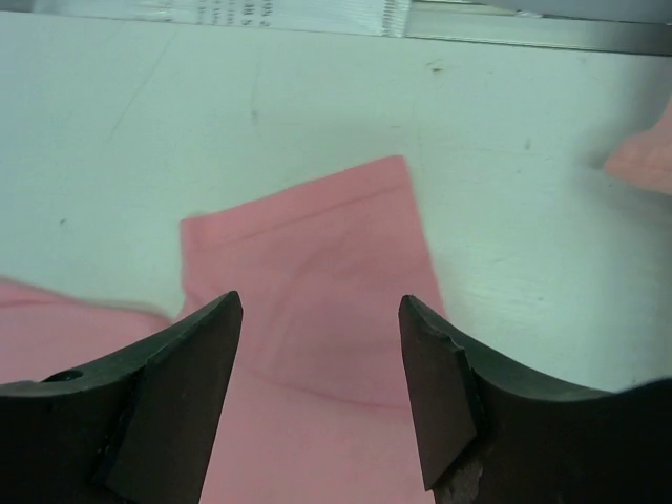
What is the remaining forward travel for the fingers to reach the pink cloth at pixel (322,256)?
The gripper's remaining advance to be level with the pink cloth at pixel (322,256) is 10.0 centimeters.
